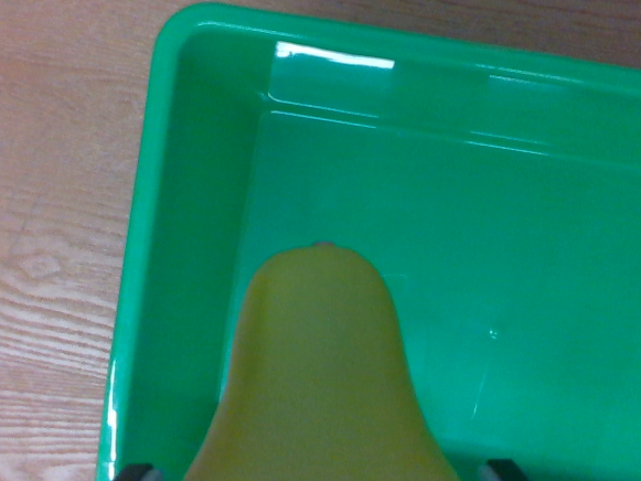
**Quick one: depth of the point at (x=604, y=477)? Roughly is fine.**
43 cm

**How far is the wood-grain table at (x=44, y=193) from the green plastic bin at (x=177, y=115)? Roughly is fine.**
18 cm

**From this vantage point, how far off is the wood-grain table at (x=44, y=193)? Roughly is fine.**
44 cm

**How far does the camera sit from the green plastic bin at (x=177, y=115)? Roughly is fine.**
31 cm

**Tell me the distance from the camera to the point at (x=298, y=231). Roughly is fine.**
43 cm

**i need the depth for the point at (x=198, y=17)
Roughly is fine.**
29 cm

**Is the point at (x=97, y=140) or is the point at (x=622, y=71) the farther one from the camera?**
the point at (x=97, y=140)

